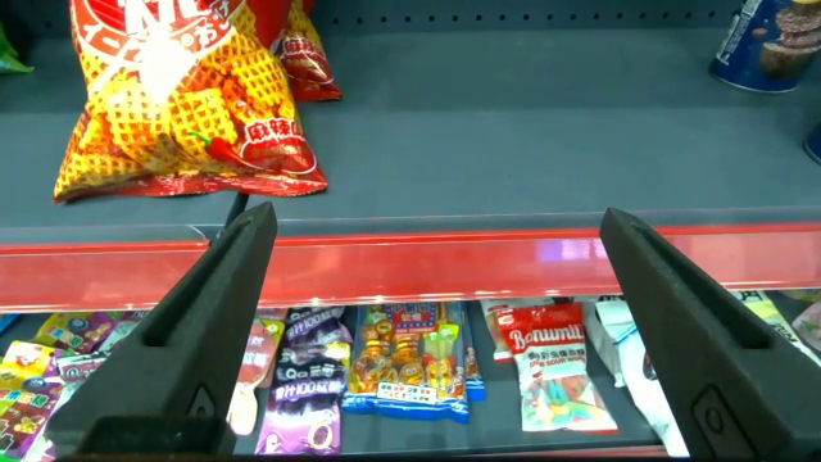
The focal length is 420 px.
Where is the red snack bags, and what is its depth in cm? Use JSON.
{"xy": [180, 103], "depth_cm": 22.5}
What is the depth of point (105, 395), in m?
0.066
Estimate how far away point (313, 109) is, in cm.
34.3
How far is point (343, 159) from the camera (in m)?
0.293
